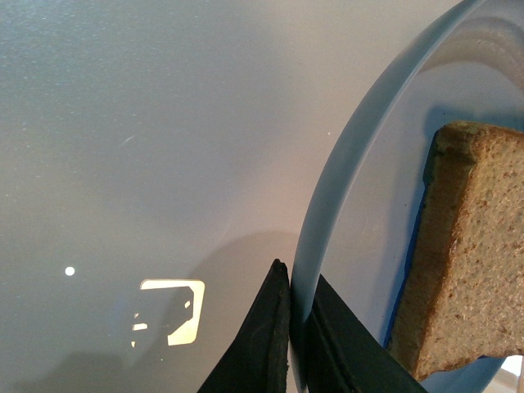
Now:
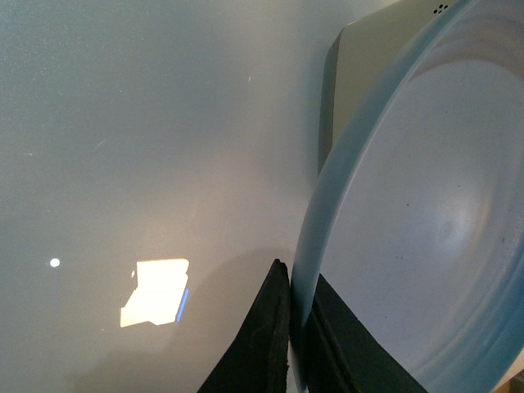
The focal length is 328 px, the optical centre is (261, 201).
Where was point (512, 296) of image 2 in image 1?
out of view
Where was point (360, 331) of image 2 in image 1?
on the gripper
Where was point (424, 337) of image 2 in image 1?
out of view
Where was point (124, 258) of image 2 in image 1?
hidden
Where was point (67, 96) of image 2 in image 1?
[236, 172]
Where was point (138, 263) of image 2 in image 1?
hidden
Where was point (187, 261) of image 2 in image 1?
hidden
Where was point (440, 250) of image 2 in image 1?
out of view
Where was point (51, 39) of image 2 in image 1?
[232, 125]
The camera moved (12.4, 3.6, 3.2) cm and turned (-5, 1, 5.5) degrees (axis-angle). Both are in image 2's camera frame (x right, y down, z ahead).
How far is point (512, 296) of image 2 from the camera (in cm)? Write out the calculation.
Match in image 1: out of view, so can't triangulate
Depth by eye ≈ 19.2 cm
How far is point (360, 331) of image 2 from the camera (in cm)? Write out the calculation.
Match in image 1: it moves with the camera, so can't triangulate
Depth by eye ≈ 7.2 cm
